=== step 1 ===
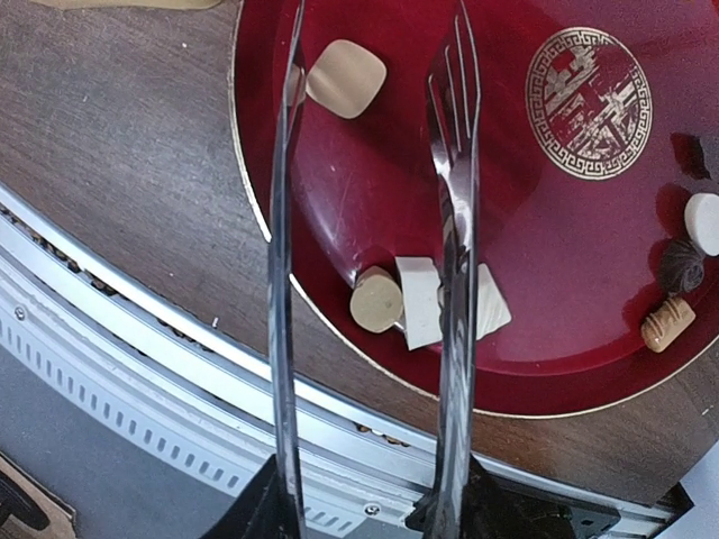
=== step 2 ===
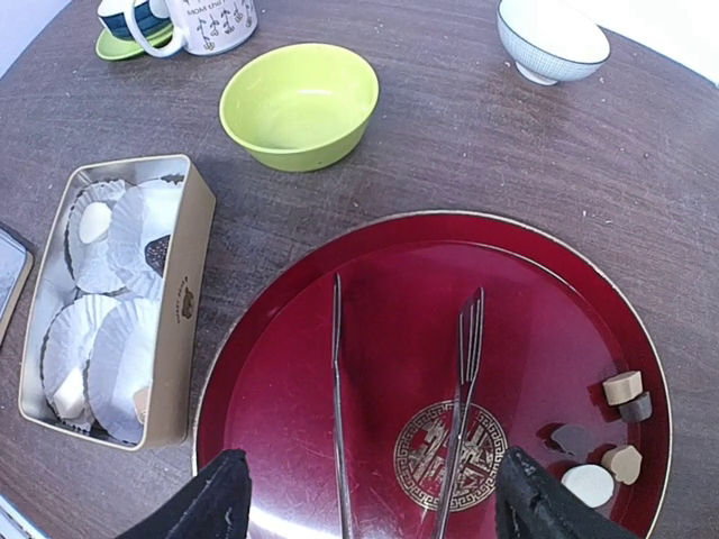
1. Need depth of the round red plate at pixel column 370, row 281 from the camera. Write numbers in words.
ten inches
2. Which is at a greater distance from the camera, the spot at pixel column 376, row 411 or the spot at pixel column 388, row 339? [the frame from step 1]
the spot at pixel column 376, row 411
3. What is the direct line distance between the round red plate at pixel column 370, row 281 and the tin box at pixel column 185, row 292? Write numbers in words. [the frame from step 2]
five inches
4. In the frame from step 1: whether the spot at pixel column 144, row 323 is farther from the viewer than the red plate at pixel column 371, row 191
yes
